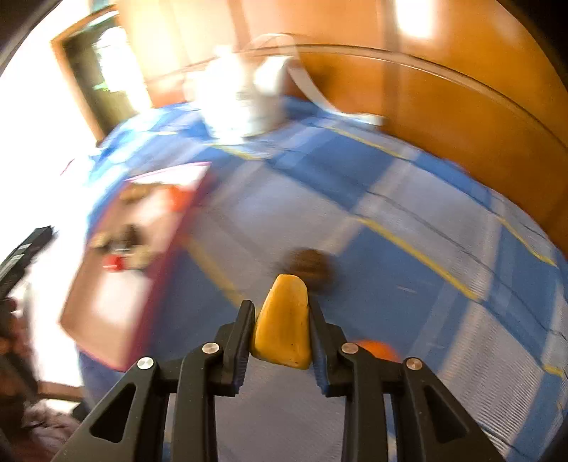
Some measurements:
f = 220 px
Query: Where along the depth axis is the yellow fruit wedge, counting from the camera in inches? Number only.
Result: 3.5
Query: Ignore everything else; how wide is the yellow fruit wedge in inches? Number only.
Result: 0.9
